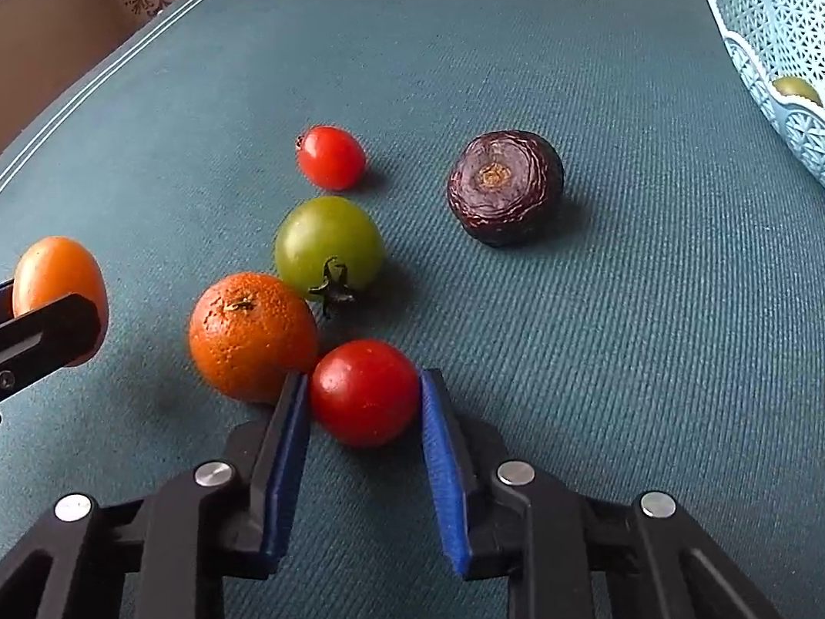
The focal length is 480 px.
> Estimate the camera's range to the wrinkled dark purple round fruit at (504, 186). Roughly is fine.
Approximately 15 cm.
> Estimate the camera's range to the smooth orange fruit at (251, 326). Roughly is fine.
Approximately 13 cm.
> Estimate the camera's range to the small red cherry tomato at (362, 388). Roughly is fine.
Approximately 12 cm.
> Does the small red cherry tomato at (362, 388) measure wider than 4 cm across?
no
> Judging from the image, how far is the small red cherry tomato at (362, 388) from the smooth orange fruit at (251, 326)? Roughly is fine.
approx 4 cm
